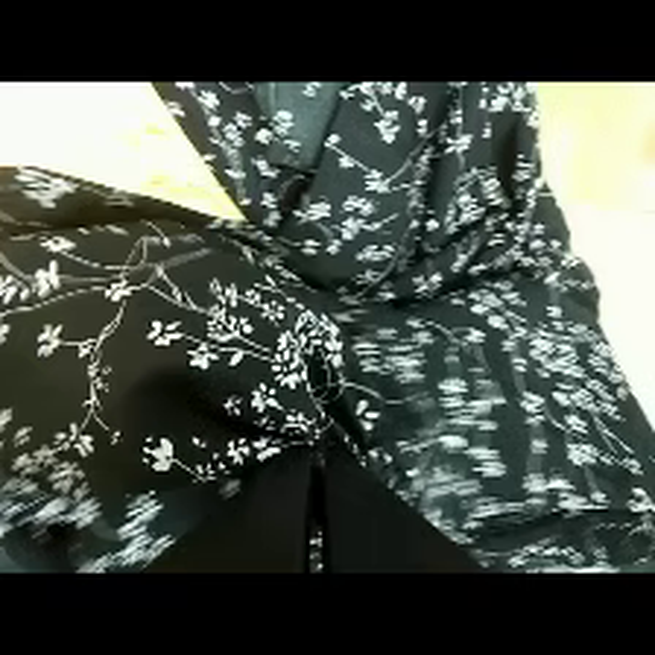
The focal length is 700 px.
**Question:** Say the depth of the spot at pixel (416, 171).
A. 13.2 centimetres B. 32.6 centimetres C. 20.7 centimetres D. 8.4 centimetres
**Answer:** B

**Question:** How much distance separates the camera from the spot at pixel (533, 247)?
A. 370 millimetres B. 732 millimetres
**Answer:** A

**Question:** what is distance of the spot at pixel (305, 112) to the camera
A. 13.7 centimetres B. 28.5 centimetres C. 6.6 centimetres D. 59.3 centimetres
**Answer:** B

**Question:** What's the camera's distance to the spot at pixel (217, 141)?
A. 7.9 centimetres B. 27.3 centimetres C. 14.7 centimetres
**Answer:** B

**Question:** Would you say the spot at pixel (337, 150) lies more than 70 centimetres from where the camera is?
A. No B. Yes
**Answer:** A

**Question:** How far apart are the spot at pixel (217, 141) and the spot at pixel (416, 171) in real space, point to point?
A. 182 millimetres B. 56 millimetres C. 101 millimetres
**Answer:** C

